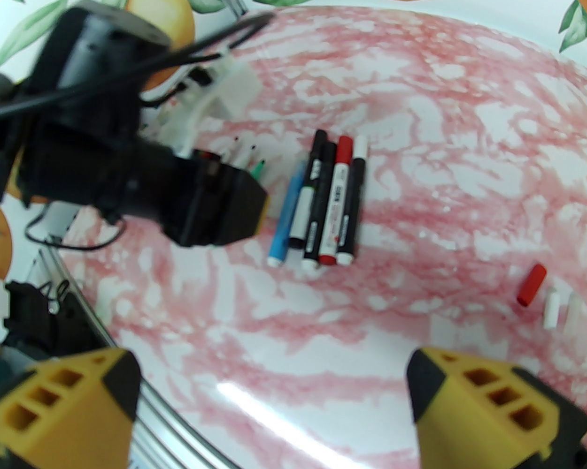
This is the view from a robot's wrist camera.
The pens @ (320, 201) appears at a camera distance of 31.0 cm.
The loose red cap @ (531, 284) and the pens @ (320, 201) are 22.3 cm apart.
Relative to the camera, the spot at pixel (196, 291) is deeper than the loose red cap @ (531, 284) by 12.5 cm.
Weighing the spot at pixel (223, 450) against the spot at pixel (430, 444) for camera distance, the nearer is the spot at pixel (430, 444).
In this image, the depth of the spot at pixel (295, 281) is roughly 29.9 cm.
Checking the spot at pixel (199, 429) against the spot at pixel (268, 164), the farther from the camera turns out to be the spot at pixel (268, 164).
